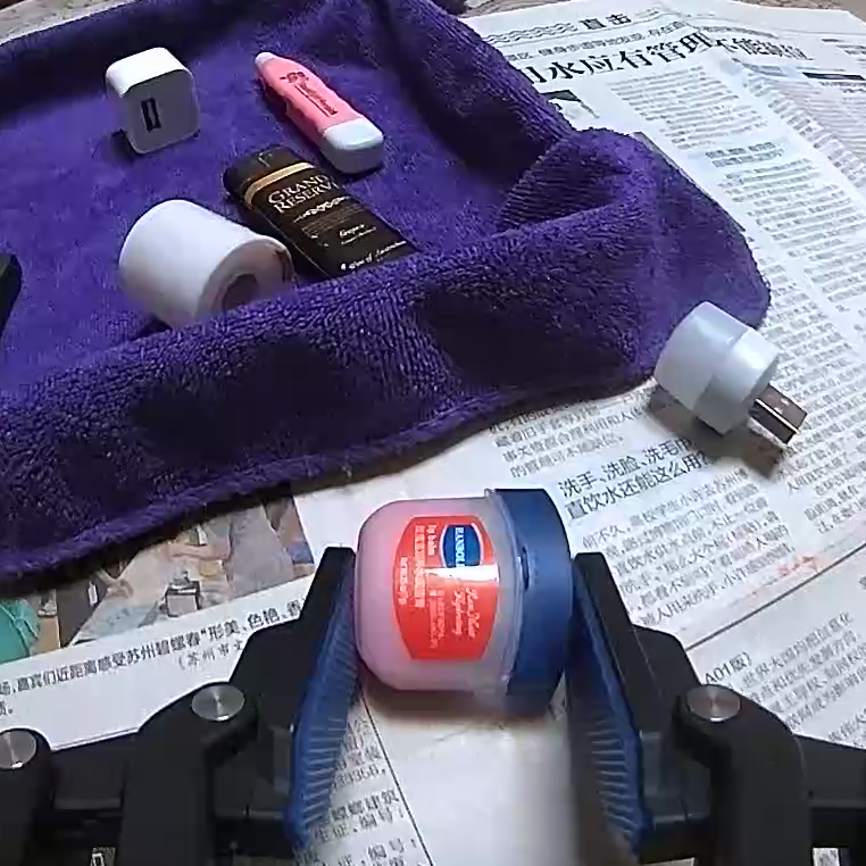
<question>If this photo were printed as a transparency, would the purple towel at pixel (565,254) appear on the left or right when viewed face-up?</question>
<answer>right</answer>
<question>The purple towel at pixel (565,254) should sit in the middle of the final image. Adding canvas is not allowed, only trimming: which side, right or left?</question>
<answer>left</answer>
